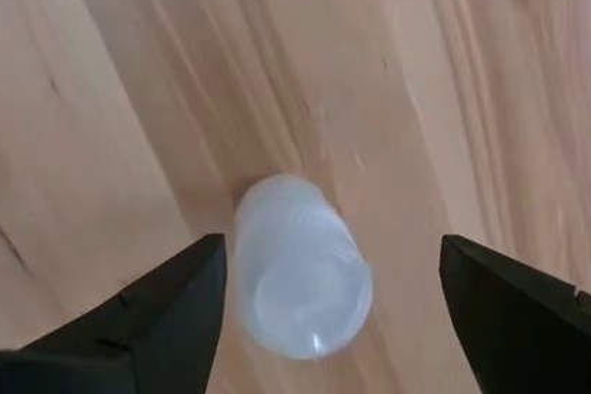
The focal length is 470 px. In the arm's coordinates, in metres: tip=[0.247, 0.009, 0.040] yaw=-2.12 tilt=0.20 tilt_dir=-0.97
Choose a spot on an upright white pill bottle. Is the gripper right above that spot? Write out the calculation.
Upright white pill bottle: at (300, 269)
Going straight down, the gripper lands at: (329, 228)
Gap right in the picture ~ -0.009 m
Gap up in the picture ~ -0.009 m
Picture right, in the arm's axes = (cos(yaw), sin(yaw)) = (cos(-2.12), sin(-2.12)) = (-0.522, -0.853)
Picture up, in the arm's axes = (-sin(yaw), cos(yaw)) = (0.853, -0.522)
Move = gap right * picture right + gap up * picture up = -0.009 * (-0.522, -0.853) + (-0.009) * (0.853, -0.522) = (-0.003, 0.012) m
New position = tip + move = (0.247, 0.009) + (-0.003, 0.012) = (0.244, 0.021) m
Distance to move = sqrt((-0.003)**2 + 0.012**2) = 0.012 m
Lined up (within 0.02 m)? 0.012 < 0.02, so yes
